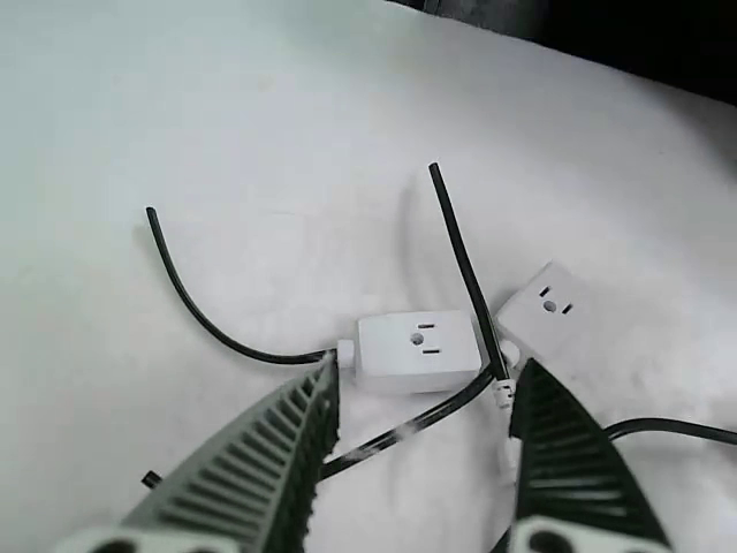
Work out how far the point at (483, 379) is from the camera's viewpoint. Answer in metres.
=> 0.195
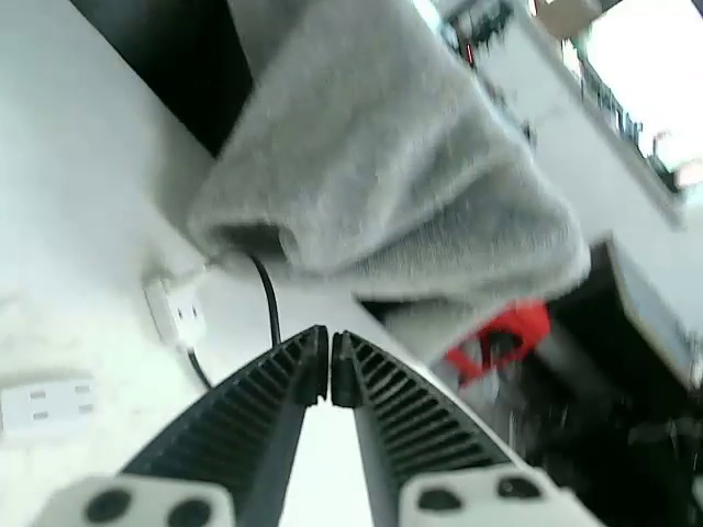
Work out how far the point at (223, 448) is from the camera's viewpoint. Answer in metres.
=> 0.087
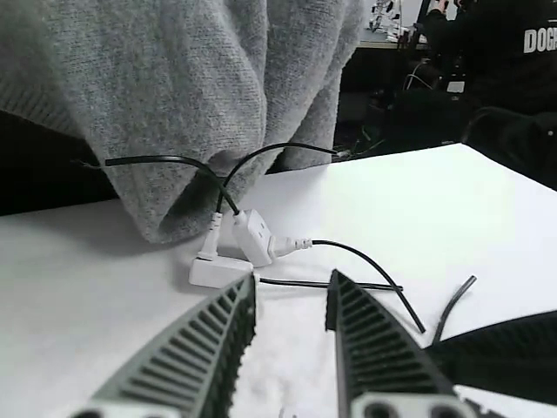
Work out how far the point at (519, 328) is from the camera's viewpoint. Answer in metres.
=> 0.117
